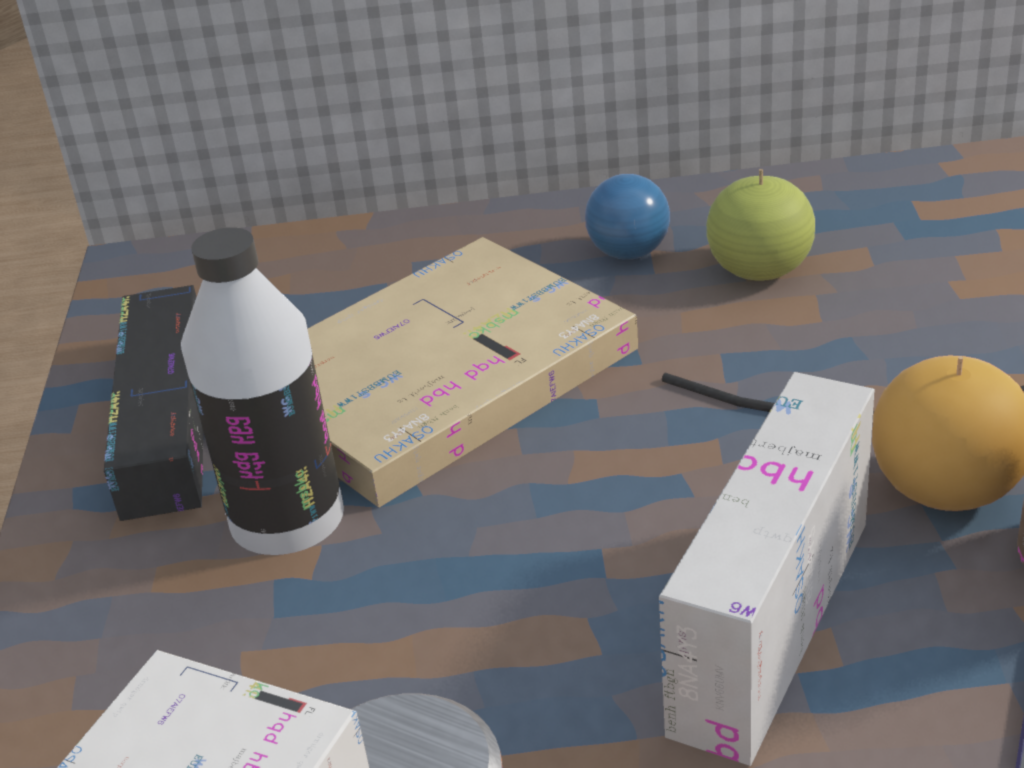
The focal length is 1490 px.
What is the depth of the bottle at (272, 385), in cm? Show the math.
True size ≈ 6.1 cm
Edge pixels: (196, 405), (316, 375)
Size in pixels = √((316 - 196)² + (405 - 375)²) = 124 px
Distance = focal length × true size / size in pixels = 1490 × 6.1 / 124 = 73.3 cm
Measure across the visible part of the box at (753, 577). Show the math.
True size ≈ 19.1 cm
Edge pixels: (676, 740), (847, 383)
Size in pixels = √((847 - 676)² + (740 - 383)²) = 396 px
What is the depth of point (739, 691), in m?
0.626
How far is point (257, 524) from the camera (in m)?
0.780
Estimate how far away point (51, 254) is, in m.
2.739
